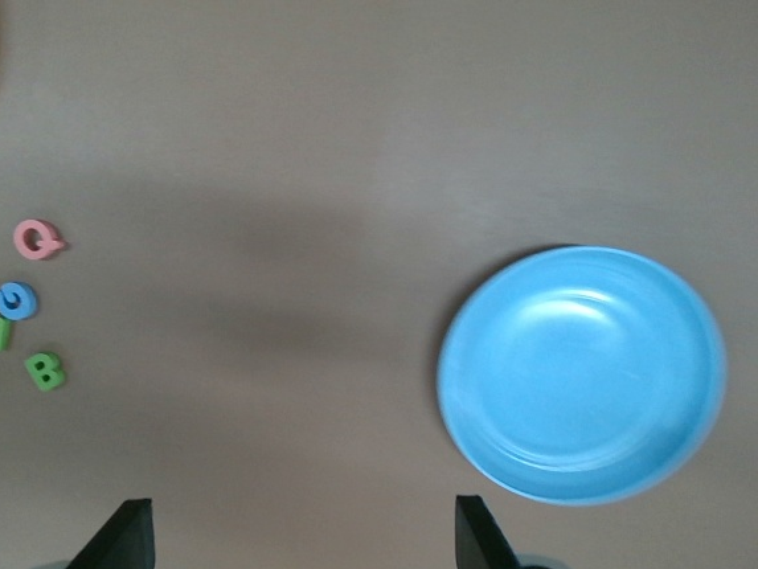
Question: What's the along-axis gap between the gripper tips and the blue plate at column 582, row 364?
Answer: Approximately 8.8 in.

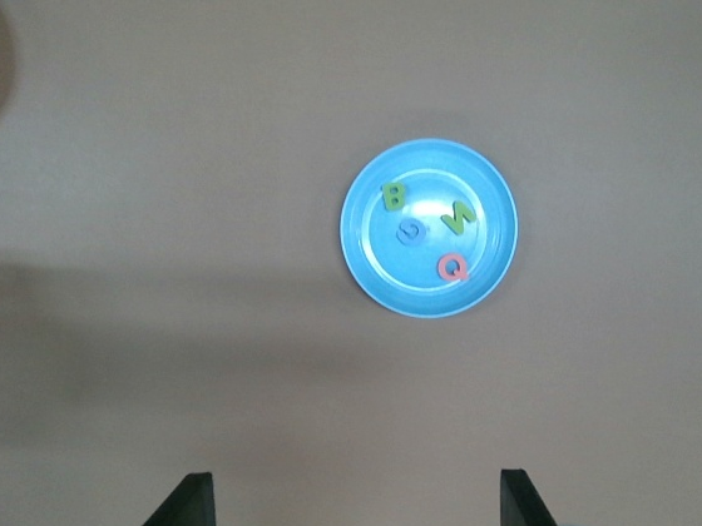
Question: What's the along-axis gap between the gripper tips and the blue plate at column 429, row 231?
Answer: Approximately 16.0 in.

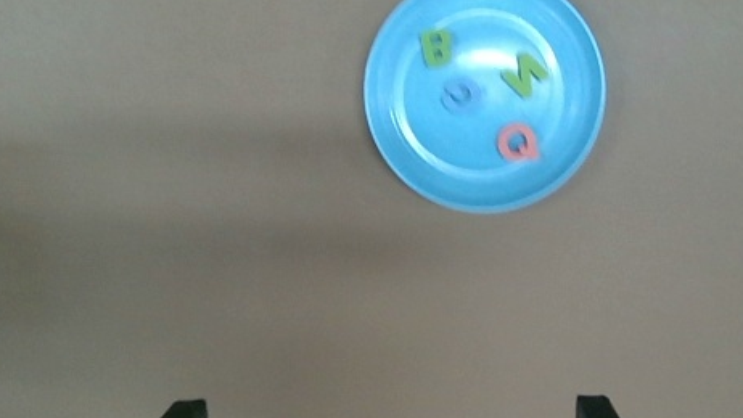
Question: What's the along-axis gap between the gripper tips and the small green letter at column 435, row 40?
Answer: Approximately 14.8 in.

